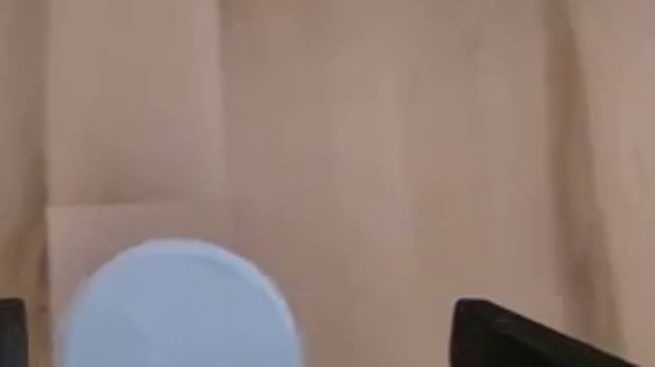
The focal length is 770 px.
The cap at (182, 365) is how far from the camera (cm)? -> 11.4 cm or so.
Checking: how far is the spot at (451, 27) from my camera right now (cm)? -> Maybe 21.1 cm.
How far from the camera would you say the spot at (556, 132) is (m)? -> The spot at (556, 132) sits about 0.214 m away.
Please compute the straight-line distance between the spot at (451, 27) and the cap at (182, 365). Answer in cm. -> Estimated: 12.9 cm.
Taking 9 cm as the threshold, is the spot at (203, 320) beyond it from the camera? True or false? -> True
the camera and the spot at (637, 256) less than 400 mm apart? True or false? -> True
